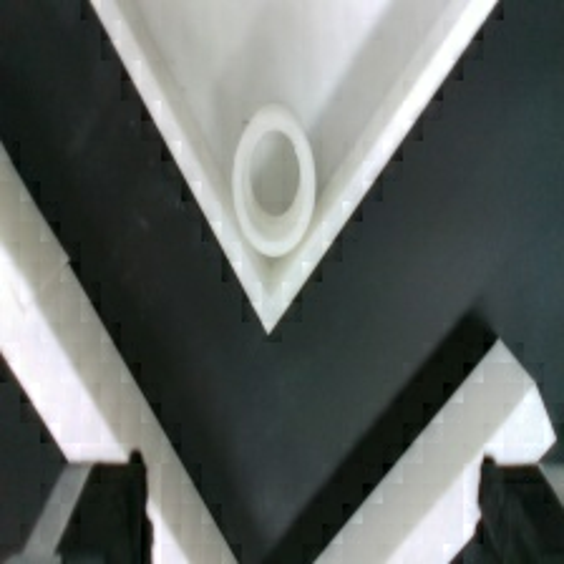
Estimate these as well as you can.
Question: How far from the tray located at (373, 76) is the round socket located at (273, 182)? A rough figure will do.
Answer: I'd say 2 in.

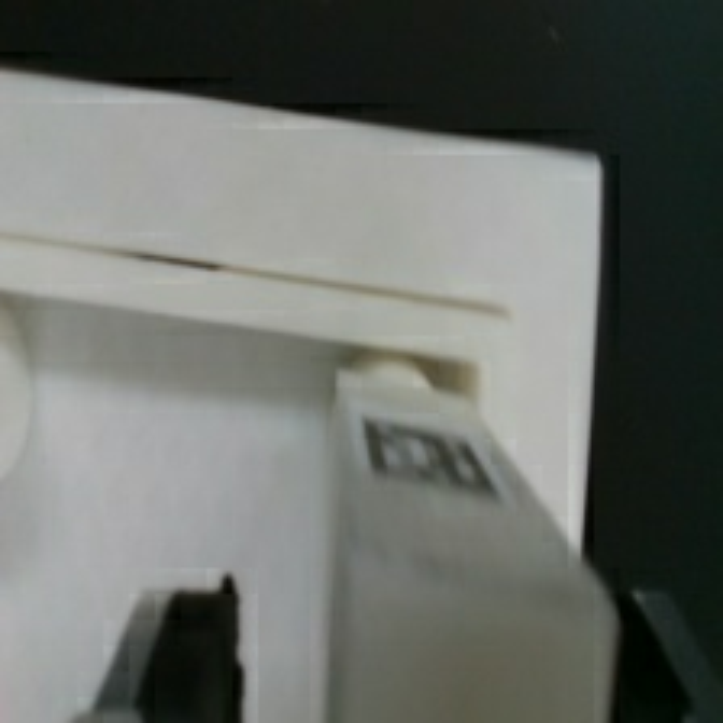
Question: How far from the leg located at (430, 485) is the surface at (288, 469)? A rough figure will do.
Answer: I'd say 3 in.

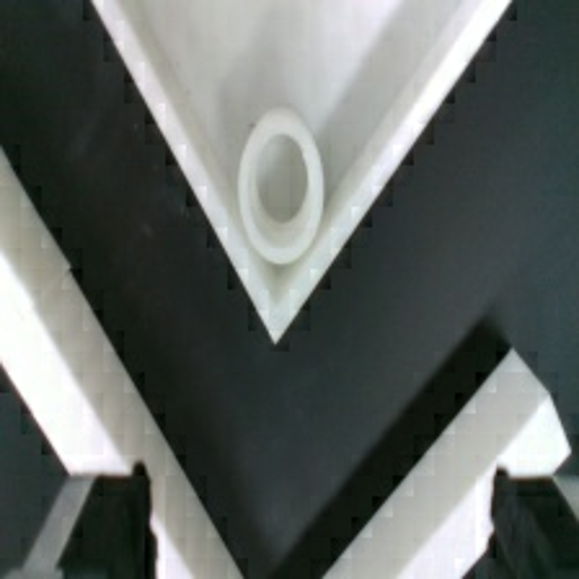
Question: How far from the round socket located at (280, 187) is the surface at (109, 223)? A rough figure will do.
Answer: I'd say 3 in.

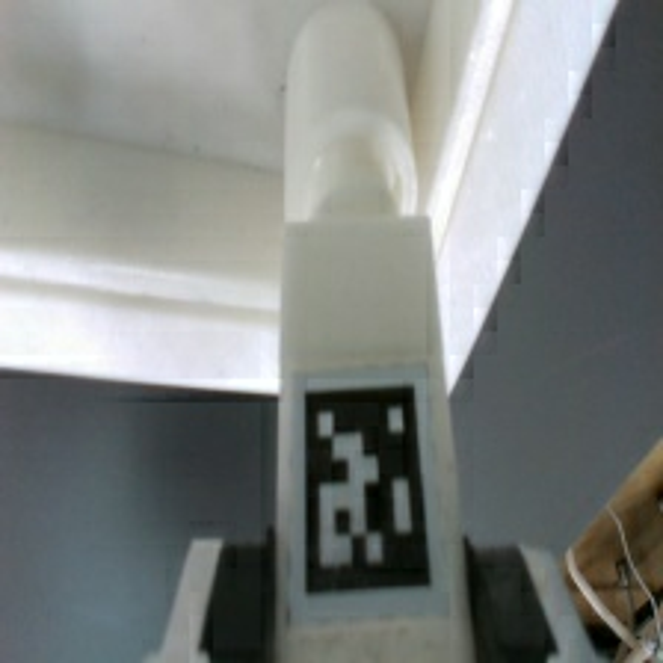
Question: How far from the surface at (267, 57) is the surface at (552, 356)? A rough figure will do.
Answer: I'd say 6 in.

